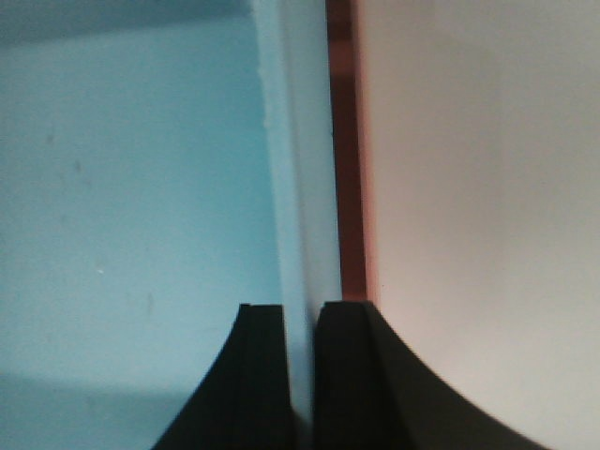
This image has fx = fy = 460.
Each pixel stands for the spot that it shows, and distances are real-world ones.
spatial distance the point at (467, 247) to the point at (472, 292):
1.0 in
more distant of the point at (467, 247) / the point at (506, 436):
The point at (467, 247)
the point at (472, 292) depth (from camera):
10.2 in
